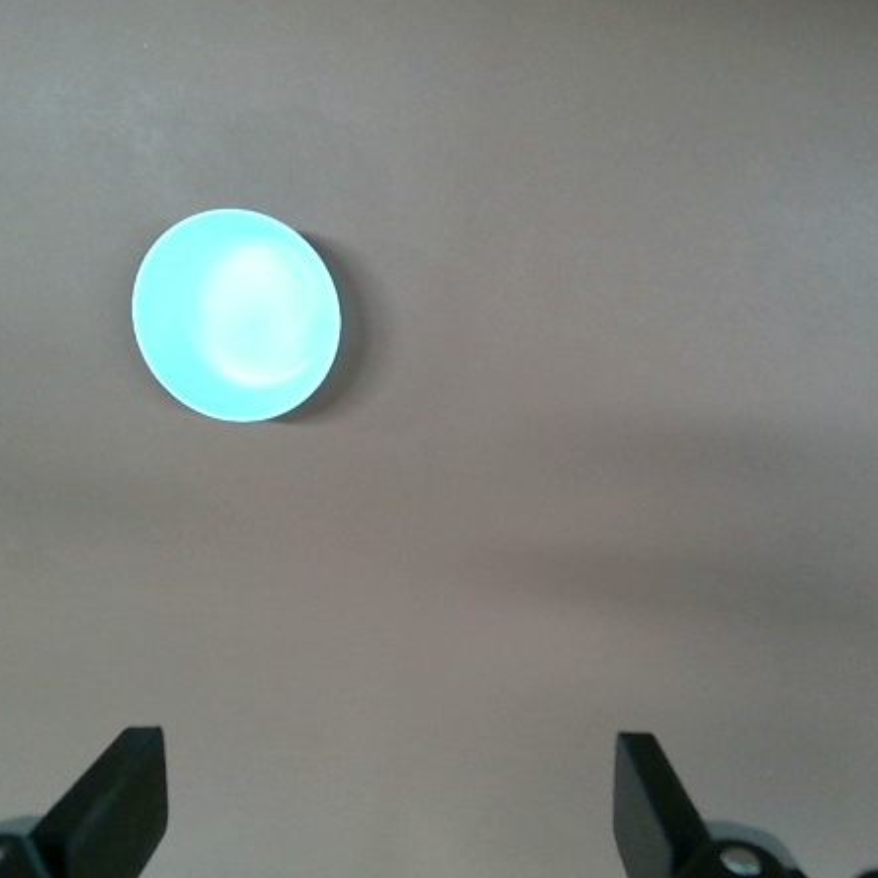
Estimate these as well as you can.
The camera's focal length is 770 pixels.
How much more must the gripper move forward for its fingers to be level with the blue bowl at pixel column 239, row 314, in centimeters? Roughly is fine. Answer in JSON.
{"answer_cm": 32}
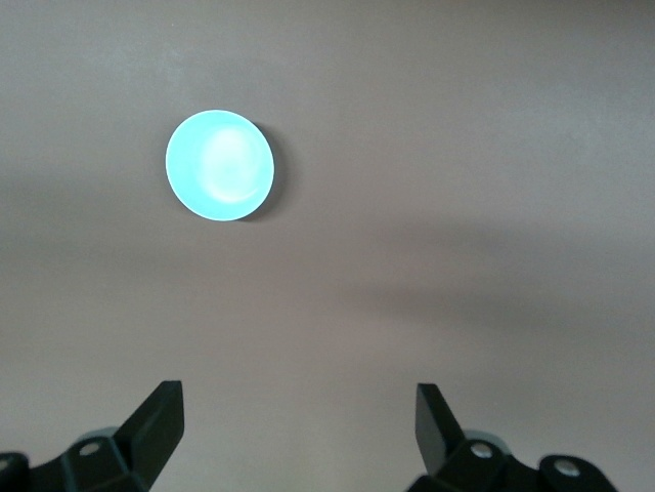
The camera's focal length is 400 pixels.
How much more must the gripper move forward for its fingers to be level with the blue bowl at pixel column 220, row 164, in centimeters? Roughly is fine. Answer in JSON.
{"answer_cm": 32}
